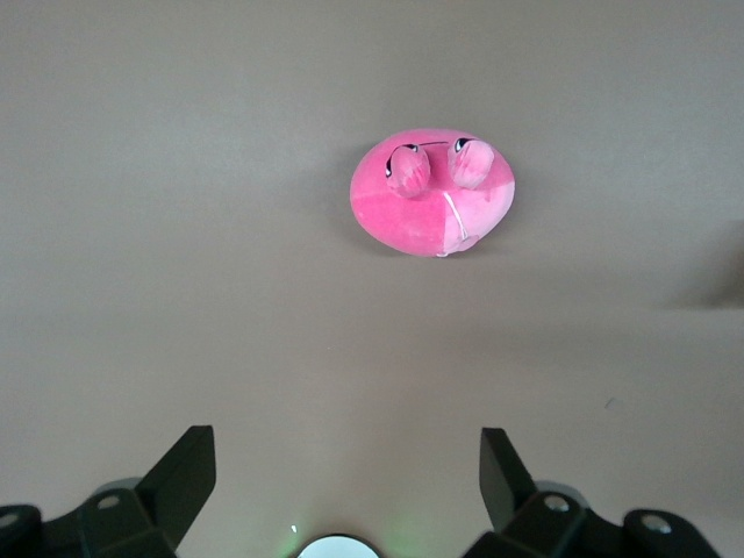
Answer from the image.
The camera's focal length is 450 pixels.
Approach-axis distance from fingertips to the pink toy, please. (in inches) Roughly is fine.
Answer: 12 in
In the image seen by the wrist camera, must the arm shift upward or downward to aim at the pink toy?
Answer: up
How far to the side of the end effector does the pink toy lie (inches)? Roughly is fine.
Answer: right 3 in
